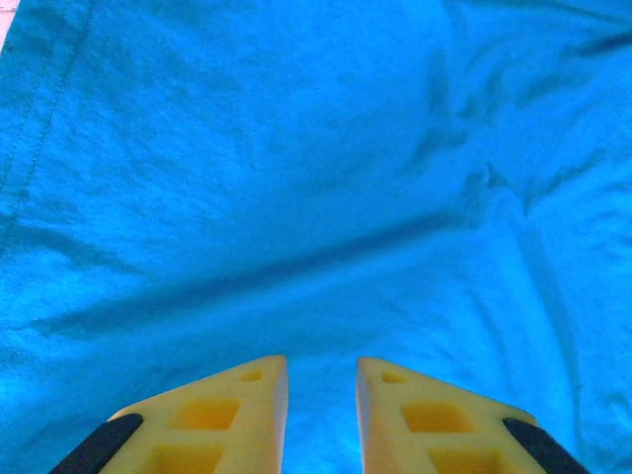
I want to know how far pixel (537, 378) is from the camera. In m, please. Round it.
The depth is 0.29 metres.
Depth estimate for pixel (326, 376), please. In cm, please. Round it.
It's roughly 21 centimetres from the lens.
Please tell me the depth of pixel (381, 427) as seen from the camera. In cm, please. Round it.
6 centimetres from the camera.
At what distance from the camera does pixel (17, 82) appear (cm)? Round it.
Approximately 14 centimetres.
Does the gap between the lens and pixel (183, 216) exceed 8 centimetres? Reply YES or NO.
YES.
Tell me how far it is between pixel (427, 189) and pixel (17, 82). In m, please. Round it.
Best guess: 0.19 metres.
